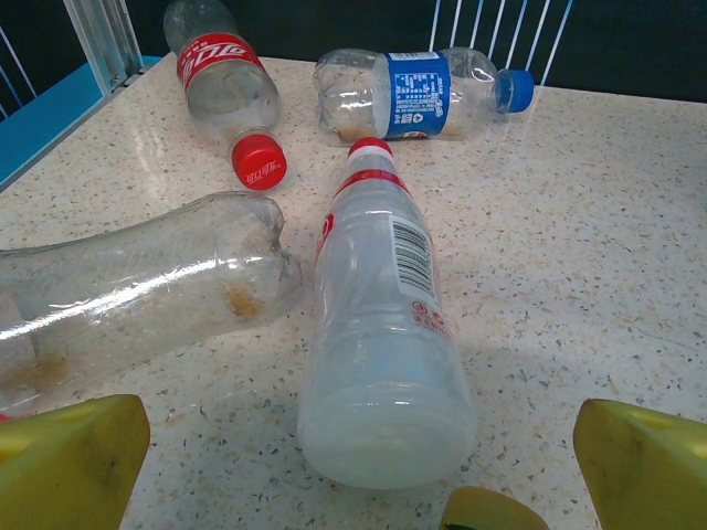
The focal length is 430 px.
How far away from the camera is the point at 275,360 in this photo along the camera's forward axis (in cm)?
19.5

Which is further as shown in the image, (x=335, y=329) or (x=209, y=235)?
(x=209, y=235)

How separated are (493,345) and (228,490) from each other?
0.13 meters

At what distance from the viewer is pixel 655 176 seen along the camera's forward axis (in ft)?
1.01

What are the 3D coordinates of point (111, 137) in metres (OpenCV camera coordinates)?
(-0.181, -0.095, 0.318)

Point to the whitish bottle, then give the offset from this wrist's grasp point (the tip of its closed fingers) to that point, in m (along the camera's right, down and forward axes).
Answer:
(381, 332), offset (0.007, -0.013, 0.039)

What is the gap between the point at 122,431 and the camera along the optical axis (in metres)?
0.09

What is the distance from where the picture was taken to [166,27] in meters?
0.37

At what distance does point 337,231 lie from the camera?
0.610ft

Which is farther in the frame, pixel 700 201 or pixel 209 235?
pixel 700 201

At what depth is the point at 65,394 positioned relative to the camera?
0.588ft

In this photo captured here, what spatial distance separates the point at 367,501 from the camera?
15.6 cm

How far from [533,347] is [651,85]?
0.34 meters

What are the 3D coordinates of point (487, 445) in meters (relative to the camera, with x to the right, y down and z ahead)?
(0.054, 0.073, 0.171)

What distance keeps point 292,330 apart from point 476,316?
92 millimetres

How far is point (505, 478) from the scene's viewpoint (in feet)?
0.53

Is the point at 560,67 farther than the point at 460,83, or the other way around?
the point at 560,67

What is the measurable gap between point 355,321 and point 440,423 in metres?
0.04
